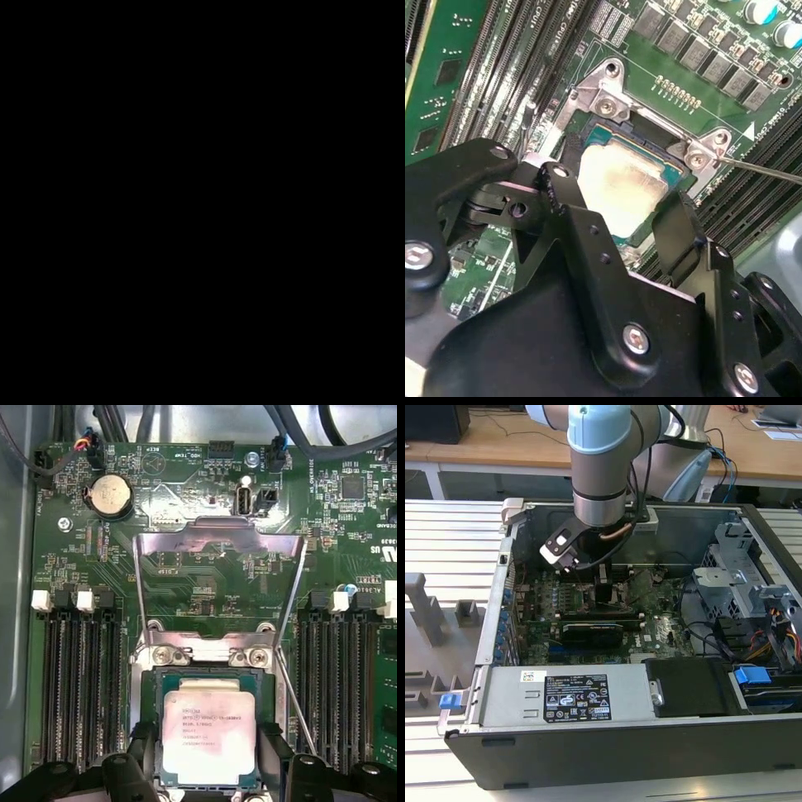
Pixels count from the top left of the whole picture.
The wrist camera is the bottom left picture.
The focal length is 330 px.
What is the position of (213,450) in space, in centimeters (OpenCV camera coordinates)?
(0.8, -7.7, 16.6)

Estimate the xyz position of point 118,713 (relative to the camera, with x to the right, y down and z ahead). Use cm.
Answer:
(-3.9, 5.4, 15.8)

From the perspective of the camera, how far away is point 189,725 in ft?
0.50

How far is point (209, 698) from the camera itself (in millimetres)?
152

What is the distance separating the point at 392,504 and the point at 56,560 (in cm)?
17.3

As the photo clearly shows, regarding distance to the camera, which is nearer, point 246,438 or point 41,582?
point 41,582

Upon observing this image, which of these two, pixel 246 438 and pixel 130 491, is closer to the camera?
pixel 130 491

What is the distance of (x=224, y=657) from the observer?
0.16 m

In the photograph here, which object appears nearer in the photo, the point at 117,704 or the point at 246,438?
the point at 117,704

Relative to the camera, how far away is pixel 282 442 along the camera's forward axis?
15.1cm

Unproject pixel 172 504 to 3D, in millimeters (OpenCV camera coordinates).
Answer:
(-13, -50, 167)

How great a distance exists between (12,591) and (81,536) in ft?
0.14

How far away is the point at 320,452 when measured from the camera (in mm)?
157

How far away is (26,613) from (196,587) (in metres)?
0.09

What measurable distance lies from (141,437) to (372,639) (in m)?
0.16

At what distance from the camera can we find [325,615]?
158mm

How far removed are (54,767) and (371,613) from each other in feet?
0.48

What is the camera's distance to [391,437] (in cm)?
16.2

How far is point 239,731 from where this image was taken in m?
0.15

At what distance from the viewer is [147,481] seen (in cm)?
16.8

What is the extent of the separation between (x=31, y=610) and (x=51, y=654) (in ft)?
0.08
